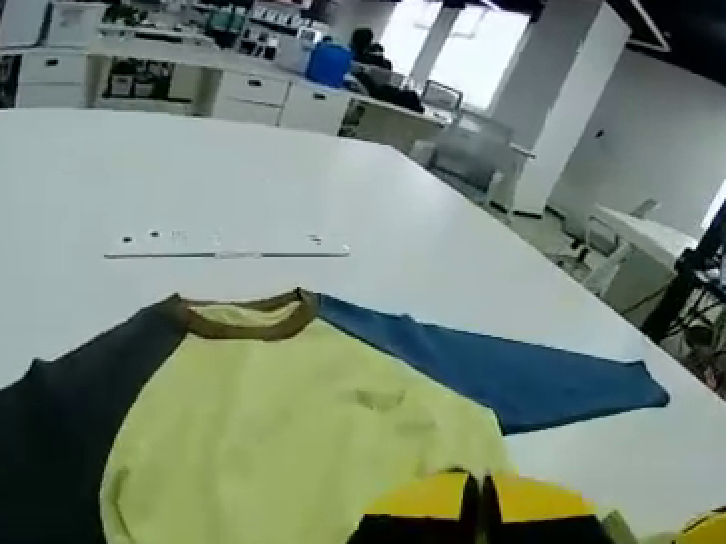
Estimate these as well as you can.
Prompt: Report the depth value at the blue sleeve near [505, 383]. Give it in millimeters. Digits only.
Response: 368

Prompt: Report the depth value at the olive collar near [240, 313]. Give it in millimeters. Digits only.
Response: 345

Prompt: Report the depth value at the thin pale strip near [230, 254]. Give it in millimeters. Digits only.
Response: 433

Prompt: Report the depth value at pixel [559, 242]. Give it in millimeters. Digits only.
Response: 3780

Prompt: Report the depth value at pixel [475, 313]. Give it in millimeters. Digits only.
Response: 477

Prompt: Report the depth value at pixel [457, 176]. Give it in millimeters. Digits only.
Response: 2716

